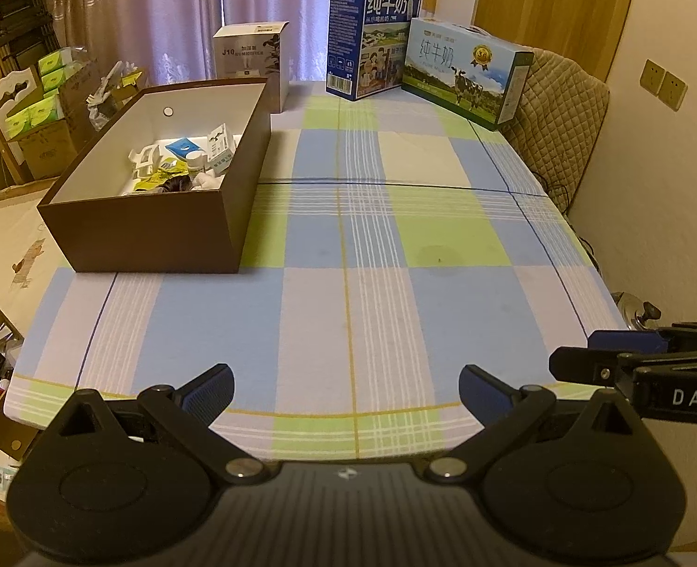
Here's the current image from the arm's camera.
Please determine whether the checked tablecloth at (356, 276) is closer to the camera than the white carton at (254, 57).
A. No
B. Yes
B
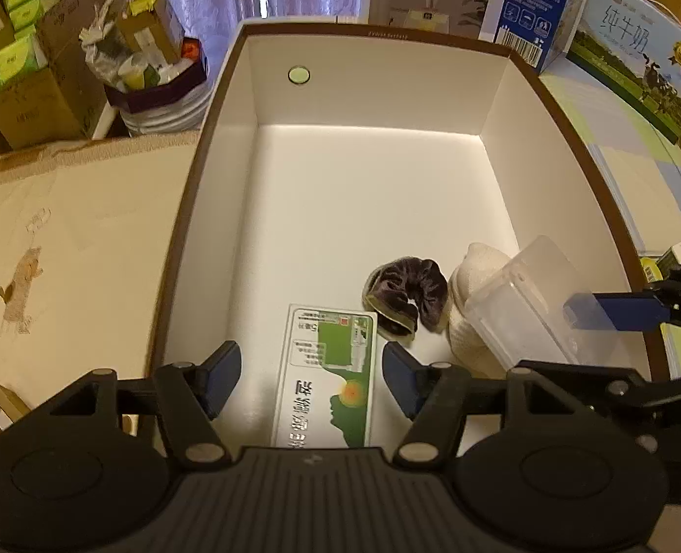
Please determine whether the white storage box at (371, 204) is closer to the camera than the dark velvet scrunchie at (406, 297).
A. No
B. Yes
A
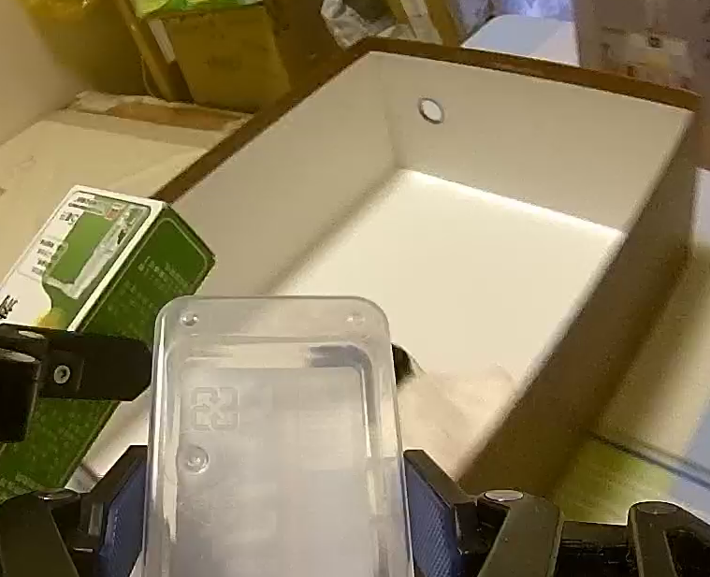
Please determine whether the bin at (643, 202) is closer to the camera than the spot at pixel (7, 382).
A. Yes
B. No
B
